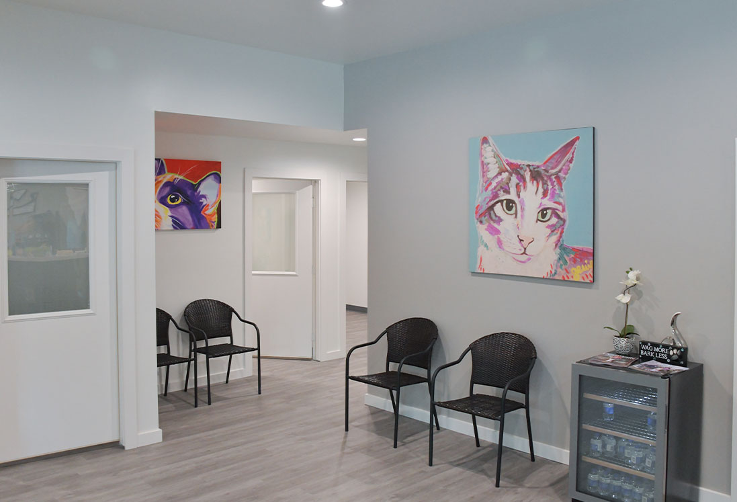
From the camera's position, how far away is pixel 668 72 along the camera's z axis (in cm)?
337

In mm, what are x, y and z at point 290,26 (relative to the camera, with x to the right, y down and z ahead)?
(-507, -1459, 4125)

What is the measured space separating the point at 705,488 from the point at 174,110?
389 cm

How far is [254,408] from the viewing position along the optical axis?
4.99 metres

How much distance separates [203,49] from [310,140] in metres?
1.70

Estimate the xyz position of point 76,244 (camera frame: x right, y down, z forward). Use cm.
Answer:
(-183, -4, 397)

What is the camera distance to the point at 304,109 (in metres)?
5.02

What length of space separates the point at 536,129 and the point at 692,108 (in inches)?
36.0

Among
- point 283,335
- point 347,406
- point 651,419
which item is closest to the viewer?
point 651,419

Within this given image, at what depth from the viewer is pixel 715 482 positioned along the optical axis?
325 centimetres

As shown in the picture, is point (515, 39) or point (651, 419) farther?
point (515, 39)

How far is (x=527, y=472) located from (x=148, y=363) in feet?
8.19

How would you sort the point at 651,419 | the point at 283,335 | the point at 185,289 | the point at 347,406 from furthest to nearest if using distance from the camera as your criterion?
the point at 283,335
the point at 185,289
the point at 347,406
the point at 651,419

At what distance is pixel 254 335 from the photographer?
20.1 feet

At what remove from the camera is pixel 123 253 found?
405 cm

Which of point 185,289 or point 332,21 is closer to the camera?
point 332,21

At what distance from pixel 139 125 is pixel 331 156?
8.83 feet

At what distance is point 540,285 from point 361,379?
136cm

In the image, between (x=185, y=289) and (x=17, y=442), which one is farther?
(x=185, y=289)

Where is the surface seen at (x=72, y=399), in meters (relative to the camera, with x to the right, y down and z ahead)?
(-1.85, 0.93, 3.96)

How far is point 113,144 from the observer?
13.1 feet

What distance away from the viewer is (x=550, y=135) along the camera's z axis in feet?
12.6

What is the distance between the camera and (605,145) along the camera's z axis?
362 cm
